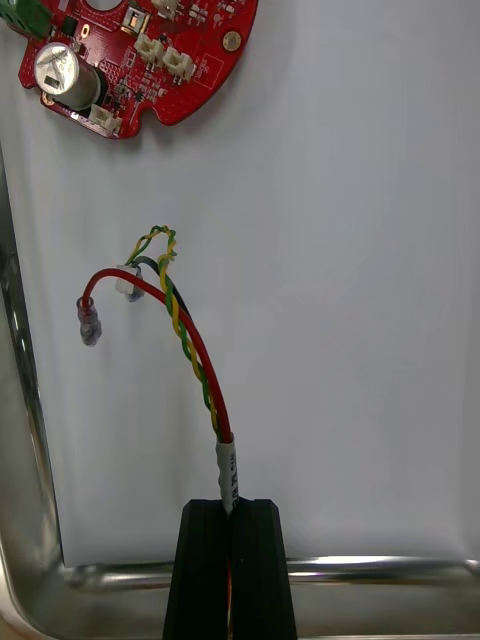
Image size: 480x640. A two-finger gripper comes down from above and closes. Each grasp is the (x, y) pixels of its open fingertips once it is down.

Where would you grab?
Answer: [[69, 256], [259, 333]]

